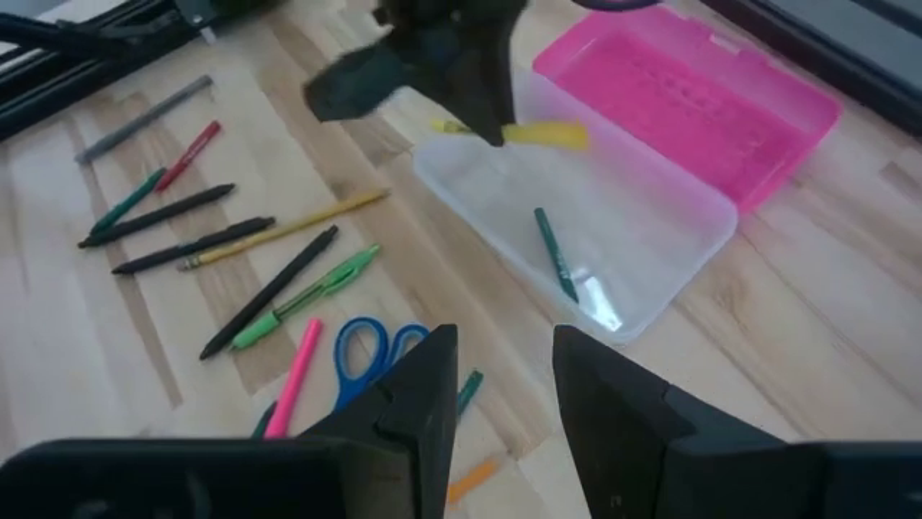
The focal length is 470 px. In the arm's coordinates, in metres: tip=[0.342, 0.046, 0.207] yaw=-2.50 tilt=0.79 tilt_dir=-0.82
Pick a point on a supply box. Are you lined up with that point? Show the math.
Supply box: at (636, 245)
Spot straight below the gripper: (516, 427)
Error right in the picture ≈ 0.096 m
Error up in the picture ≈ 0.128 m
Picture right, in the arm's axes = (cos(yaw), sin(yaw)) = (cos(-2.50), sin(-2.50)) = (-0.801, -0.598)
Picture up, in the arm's axes = (-sin(yaw), cos(yaw)) = (0.598, -0.801)
Move = error right * picture right + error up * picture up = 0.096 * (-0.801, -0.598) + 0.128 * (0.598, -0.801) = (0.000, -0.160) m
Goal = tip + move = (0.342, 0.046) + (0.000, -0.160) = (0.342, -0.114) m
Length of the move = sqrt(0.000^2 + (-0.160)^2) = 0.160 m
Lined up (within 0.02 m)? 0.160 >= 0.02, so no
